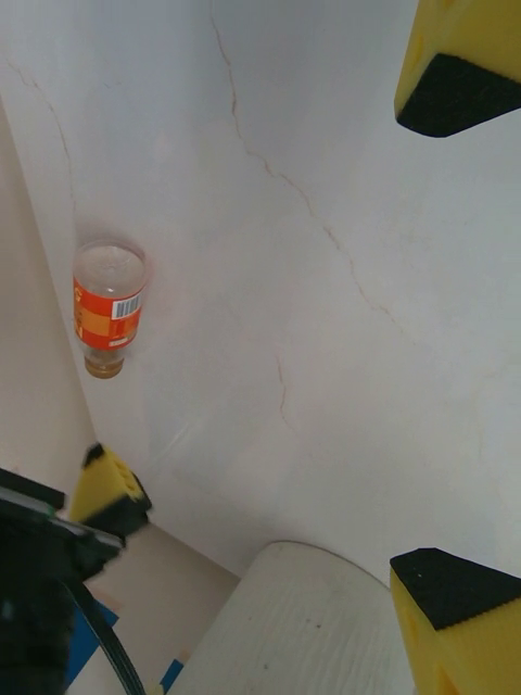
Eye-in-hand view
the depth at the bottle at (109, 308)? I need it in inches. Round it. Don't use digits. fourteen inches
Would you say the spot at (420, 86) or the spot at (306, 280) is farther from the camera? the spot at (306, 280)
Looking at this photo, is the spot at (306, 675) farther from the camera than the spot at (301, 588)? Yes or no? no
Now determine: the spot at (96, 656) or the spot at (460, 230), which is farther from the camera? the spot at (96, 656)
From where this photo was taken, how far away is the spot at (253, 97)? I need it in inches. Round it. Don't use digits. ten inches
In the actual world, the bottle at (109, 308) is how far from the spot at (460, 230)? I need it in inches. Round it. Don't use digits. ten inches
